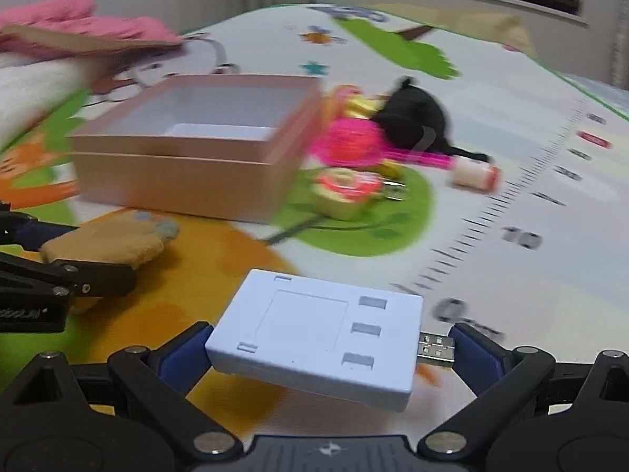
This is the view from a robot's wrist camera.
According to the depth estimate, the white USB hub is 12.5 centimeters from the camera.
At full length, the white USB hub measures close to 6.8 centimeters.
